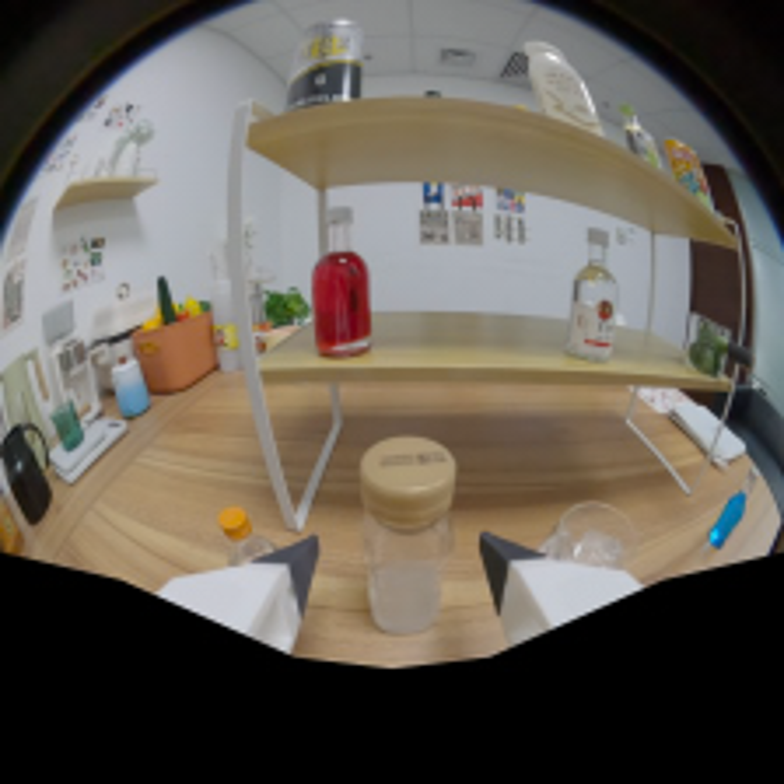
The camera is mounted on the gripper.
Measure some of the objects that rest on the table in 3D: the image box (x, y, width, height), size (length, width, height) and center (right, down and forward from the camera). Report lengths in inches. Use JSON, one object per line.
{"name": "clear jar with tan lid", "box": [360, 438, 95, 196], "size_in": [1.5, 1.5, 5.8], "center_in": [0.3, 3.8, 5.7]}

